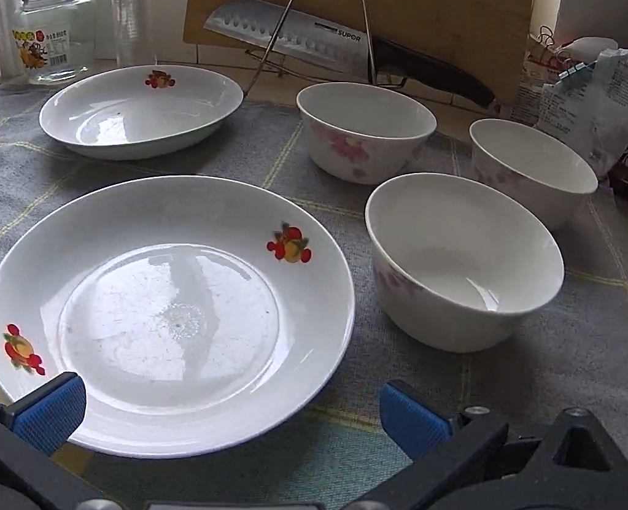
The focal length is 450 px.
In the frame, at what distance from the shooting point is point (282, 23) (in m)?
0.419

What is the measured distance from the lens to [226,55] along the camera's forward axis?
1.796 feet

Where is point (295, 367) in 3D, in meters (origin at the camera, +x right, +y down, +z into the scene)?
(-0.007, 0.049, 0.196)

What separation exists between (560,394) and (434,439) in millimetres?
167

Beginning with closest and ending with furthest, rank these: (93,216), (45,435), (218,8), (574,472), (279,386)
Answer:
1. (574,472)
2. (45,435)
3. (279,386)
4. (93,216)
5. (218,8)

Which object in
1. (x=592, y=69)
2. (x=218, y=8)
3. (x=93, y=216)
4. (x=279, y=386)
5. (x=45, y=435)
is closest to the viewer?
(x=45, y=435)

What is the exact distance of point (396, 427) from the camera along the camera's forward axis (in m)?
0.119

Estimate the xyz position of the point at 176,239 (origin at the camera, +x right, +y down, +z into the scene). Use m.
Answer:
(-0.083, -0.010, 0.267)

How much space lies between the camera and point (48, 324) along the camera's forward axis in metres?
0.203

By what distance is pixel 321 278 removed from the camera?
0.234 meters

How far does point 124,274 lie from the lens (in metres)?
0.243

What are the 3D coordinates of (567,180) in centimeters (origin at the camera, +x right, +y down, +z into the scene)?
(21.6, -6.3, 33.9)

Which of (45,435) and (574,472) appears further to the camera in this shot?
(45,435)

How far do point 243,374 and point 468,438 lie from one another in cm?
14.0

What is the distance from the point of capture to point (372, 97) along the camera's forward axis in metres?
0.379

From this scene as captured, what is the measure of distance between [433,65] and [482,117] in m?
0.141

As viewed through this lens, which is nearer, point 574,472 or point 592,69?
point 574,472

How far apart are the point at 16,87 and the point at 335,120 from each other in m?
0.424

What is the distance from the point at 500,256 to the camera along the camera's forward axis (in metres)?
0.260

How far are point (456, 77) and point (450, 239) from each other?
0.697ft

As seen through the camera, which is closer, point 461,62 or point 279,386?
point 279,386

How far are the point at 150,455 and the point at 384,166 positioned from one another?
0.249m

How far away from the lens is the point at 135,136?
1.209ft
